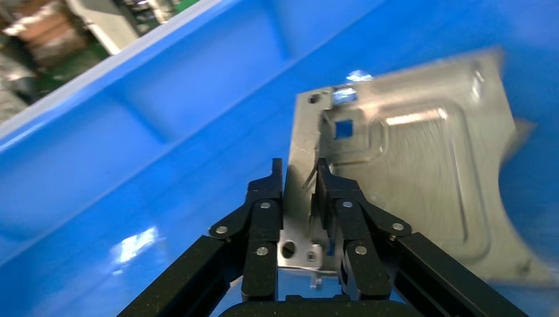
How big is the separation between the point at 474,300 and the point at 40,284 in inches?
10.72

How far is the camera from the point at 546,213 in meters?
0.156

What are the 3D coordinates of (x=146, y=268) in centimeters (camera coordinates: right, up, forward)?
(-9.3, -7.4, 19.9)

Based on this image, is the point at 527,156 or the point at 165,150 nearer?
the point at 527,156

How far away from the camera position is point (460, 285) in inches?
3.17

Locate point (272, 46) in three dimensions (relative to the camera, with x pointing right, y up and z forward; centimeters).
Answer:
(-0.6, 9.8, 24.3)

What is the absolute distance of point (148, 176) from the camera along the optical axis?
239mm

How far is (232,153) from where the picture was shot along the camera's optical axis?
23.1 cm

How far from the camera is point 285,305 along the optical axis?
0.234 feet

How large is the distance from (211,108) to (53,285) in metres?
0.178

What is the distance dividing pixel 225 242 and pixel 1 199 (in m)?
0.195

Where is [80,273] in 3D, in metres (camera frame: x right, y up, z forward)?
(-0.147, -0.082, 0.209)

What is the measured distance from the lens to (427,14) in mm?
261

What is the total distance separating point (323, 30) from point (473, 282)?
240mm

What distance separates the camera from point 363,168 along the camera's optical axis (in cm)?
17.8

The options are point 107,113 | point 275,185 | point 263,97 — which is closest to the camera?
point 275,185

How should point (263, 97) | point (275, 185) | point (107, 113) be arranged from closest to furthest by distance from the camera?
point (275, 185)
point (107, 113)
point (263, 97)

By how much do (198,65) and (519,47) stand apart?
24.6 centimetres

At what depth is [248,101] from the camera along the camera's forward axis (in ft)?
0.839

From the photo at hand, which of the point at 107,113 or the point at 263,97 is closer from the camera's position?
the point at 107,113

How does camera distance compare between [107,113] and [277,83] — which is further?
[277,83]

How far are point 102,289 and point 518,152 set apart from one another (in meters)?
0.290

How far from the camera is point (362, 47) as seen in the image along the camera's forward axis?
0.258m
